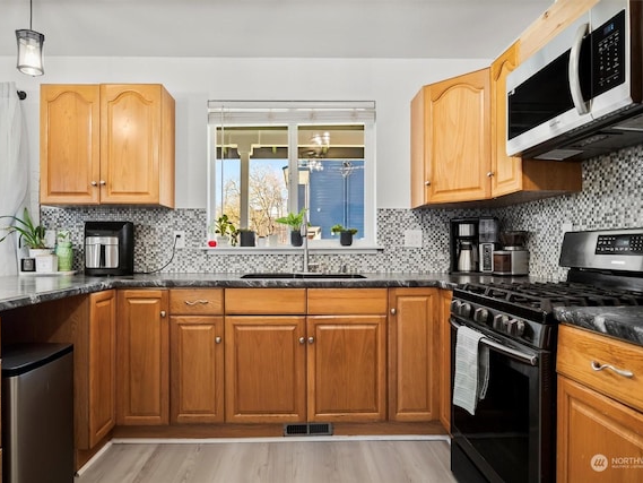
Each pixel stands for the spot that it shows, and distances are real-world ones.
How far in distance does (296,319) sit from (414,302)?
67 centimetres

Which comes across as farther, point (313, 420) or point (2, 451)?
point (313, 420)

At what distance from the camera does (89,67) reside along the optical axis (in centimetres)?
303

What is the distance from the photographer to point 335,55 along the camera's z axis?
3011 mm

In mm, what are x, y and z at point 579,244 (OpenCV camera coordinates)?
(1226, 16, 2018)

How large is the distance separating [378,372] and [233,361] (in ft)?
2.68

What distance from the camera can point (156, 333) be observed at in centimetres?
235

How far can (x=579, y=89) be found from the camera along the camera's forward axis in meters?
1.50

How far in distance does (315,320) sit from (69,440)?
1273 mm

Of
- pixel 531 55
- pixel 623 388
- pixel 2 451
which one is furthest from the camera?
pixel 531 55

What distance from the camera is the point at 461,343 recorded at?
1794 mm

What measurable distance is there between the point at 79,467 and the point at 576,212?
2818 mm

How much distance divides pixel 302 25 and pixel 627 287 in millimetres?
2227

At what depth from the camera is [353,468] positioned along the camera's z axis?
209 cm

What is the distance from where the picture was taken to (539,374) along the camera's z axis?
1317 millimetres

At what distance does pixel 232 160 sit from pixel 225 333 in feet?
4.53

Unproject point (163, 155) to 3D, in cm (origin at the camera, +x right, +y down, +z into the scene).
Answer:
(-105, -57, 274)

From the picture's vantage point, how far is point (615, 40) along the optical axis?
139 cm

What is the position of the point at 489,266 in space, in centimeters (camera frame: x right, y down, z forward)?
(110, 16, 275)

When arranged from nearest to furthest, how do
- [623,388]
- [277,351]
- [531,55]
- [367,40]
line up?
[623,388] → [531,55] → [277,351] → [367,40]

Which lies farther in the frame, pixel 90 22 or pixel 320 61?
pixel 320 61

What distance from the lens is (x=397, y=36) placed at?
2.76 metres
